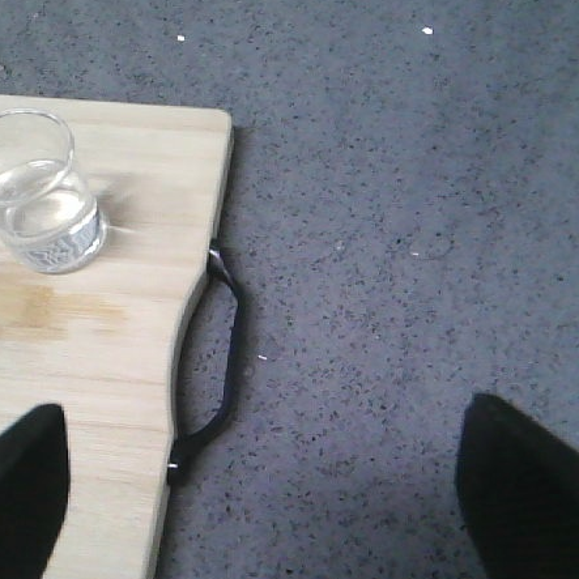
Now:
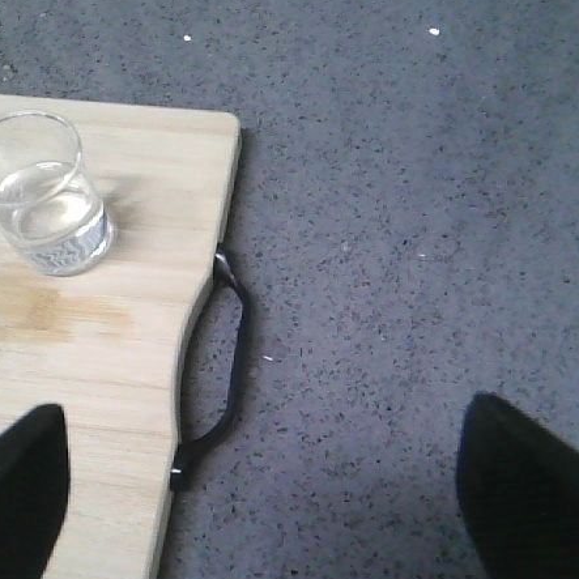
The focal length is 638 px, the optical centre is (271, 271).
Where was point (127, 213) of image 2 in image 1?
[120, 211]
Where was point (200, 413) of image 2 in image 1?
[195, 413]
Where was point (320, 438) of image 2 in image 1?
[315, 437]
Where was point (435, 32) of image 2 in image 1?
[429, 31]
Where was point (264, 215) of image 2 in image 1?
[258, 214]
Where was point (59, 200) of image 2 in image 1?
[52, 198]
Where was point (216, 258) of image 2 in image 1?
[210, 254]
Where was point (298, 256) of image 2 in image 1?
[292, 255]
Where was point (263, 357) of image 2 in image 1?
[257, 356]
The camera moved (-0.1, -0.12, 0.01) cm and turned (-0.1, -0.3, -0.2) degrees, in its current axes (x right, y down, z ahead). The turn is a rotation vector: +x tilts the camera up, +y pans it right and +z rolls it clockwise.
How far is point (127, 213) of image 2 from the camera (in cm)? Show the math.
In image 1: (120, 211)
Lens distortion: small
Corrected for the turn = (120, 211) rotated by (0.1, 0.3, 0.2) degrees = (124, 209)
Shift in y = 209 − 213 = -4 px, too small to triangulate
Estimated depth ≈ 31.5 cm
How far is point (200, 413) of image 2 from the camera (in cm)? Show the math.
In image 1: (195, 413)
Lens distortion: small
Corrected for the turn = (195, 413) rotated by (0.1, 0.3, 0.2) degrees = (198, 411)
Shift in x = 198 − 200 = -2 px, too small to triangulate
Estimated depth ≈ 28.1 cm
